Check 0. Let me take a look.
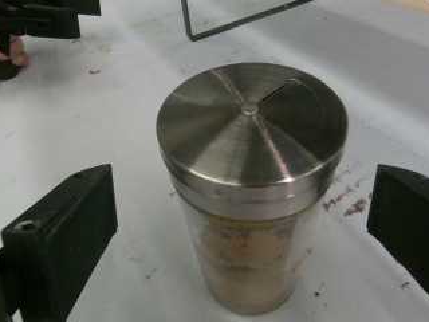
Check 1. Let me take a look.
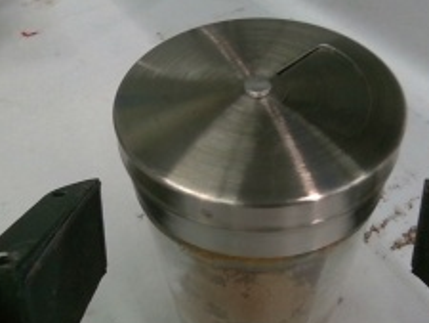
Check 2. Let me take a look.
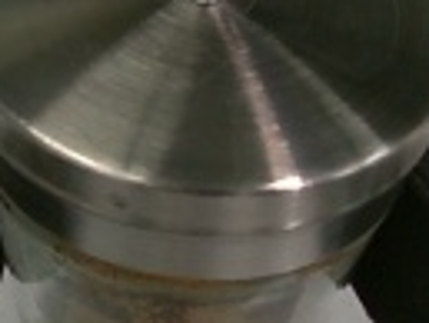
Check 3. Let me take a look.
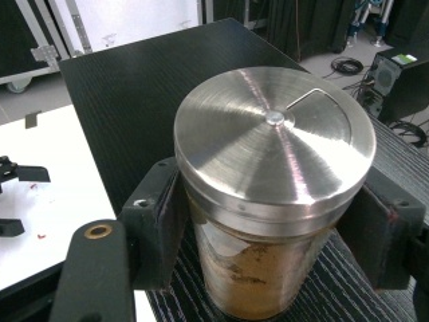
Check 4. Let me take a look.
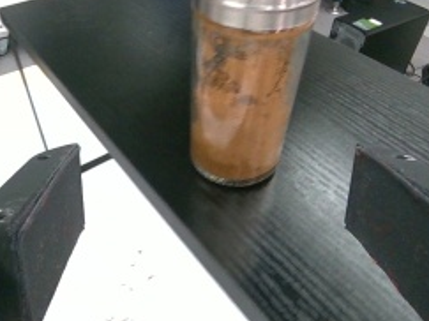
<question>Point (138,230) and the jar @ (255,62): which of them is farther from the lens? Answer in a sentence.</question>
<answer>Point (138,230) is more distant.</answer>
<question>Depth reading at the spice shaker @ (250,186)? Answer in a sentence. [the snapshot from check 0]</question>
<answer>That's 6.1 cm.</answer>
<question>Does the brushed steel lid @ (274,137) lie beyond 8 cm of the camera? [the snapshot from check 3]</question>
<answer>No</answer>
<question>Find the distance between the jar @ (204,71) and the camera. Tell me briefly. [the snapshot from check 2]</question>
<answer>Depth: 5.5 cm.</answer>
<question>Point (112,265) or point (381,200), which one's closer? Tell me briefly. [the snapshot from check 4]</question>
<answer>Looks like point (381,200).</answer>
